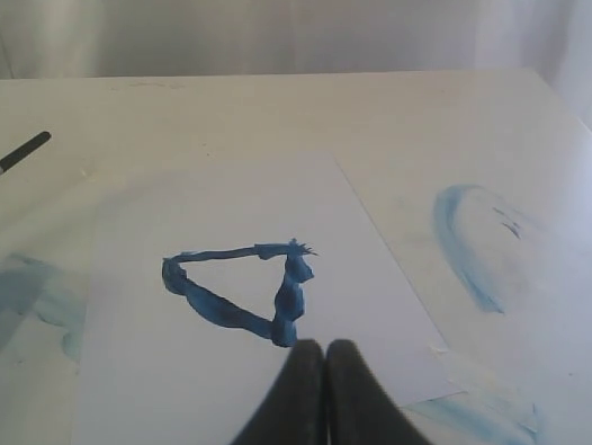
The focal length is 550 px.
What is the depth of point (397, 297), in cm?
36.3
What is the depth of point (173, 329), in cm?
34.2
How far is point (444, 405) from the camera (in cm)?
29.7
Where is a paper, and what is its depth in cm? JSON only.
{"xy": [173, 382], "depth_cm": 30.9}
